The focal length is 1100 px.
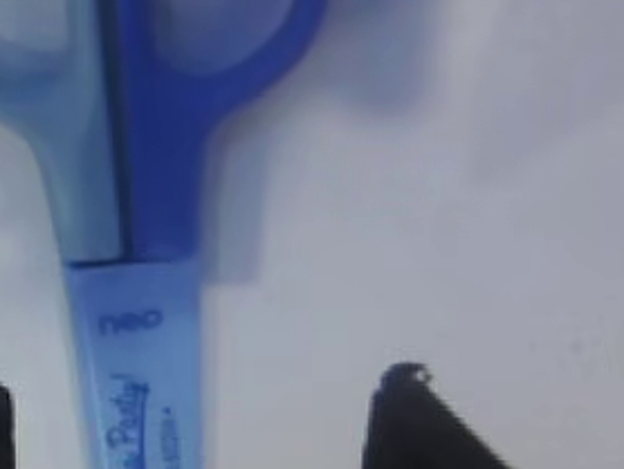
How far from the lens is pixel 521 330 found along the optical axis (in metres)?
0.167

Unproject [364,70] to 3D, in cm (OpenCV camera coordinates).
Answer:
(0.7, -2.1, 14.2)

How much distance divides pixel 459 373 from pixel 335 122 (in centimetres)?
4.6

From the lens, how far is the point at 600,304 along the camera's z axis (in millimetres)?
167

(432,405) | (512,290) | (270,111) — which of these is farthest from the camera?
(512,290)

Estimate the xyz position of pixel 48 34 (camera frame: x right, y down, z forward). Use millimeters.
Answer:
(-32, -25, 132)

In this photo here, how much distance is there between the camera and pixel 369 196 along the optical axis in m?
0.152

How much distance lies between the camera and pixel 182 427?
6.21 inches

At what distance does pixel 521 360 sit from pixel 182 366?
0.168 ft

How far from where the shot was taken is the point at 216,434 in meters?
0.167

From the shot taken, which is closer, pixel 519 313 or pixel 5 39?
pixel 5 39

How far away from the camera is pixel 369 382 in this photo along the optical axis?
0.167 metres

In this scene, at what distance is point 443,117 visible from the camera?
148 millimetres

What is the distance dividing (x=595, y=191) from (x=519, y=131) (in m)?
0.015

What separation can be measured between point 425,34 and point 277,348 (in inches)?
1.98

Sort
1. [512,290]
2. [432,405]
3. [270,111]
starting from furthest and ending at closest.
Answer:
[512,290]
[270,111]
[432,405]

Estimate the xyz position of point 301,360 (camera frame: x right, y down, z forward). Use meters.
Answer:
(-0.002, 0.018, 0.163)

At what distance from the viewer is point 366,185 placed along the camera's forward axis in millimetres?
151

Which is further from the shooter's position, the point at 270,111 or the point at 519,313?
the point at 519,313

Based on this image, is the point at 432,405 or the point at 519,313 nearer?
the point at 432,405

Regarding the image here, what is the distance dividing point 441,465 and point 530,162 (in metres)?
0.064

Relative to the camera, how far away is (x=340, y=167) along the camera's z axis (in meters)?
0.149
